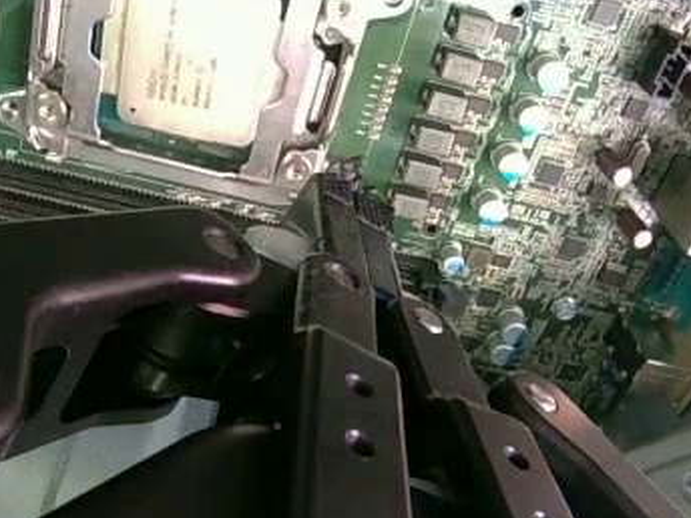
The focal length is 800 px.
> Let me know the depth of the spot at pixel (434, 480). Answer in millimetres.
That's 101 mm.
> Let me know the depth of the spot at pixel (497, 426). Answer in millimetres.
That's 103 mm.
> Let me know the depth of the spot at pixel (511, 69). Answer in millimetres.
That's 217 mm.
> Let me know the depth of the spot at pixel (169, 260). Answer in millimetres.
That's 102 mm.
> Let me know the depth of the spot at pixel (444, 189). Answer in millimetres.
That's 233 mm.
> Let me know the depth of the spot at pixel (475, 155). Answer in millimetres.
That's 229 mm.
